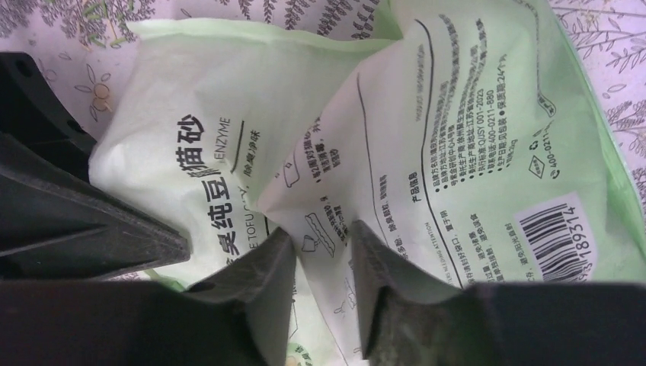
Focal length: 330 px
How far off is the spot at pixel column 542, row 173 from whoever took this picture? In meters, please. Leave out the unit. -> 0.149
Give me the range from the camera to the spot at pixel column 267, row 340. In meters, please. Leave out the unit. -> 0.073
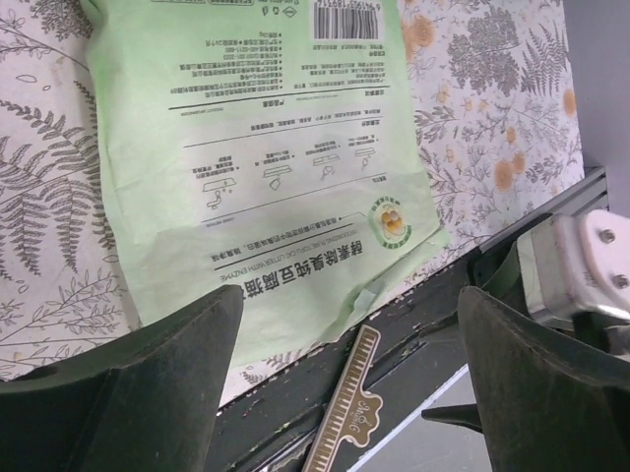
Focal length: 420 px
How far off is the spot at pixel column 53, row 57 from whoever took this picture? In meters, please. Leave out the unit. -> 0.254
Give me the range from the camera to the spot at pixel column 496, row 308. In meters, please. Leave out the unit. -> 0.114
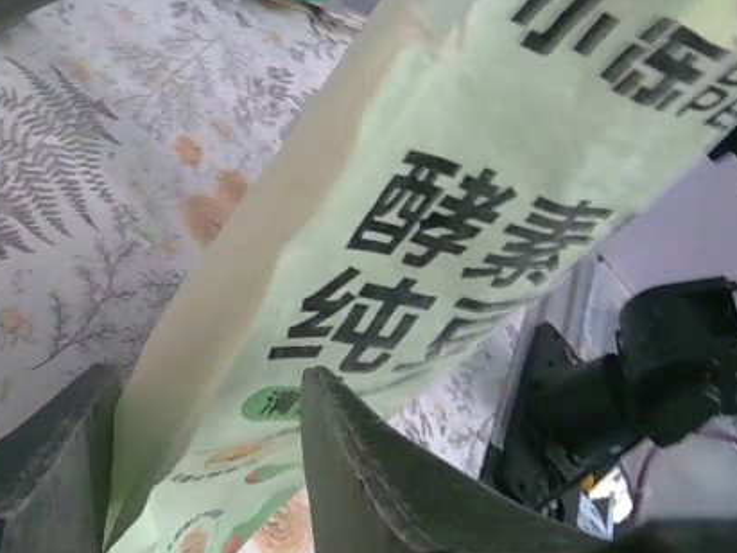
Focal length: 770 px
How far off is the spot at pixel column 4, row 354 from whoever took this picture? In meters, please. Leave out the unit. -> 0.308
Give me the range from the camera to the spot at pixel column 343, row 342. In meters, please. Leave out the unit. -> 0.160
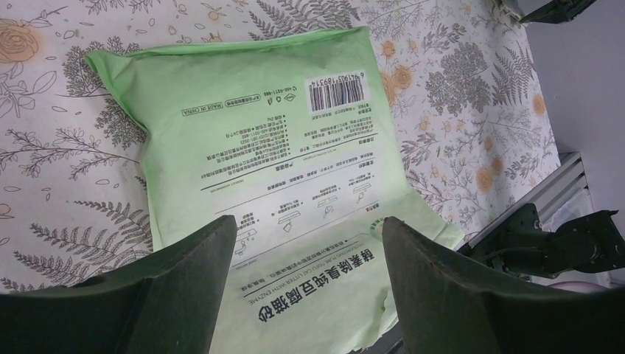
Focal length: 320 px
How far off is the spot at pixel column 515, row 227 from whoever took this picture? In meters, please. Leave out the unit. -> 0.472
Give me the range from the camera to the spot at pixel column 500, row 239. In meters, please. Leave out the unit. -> 0.453
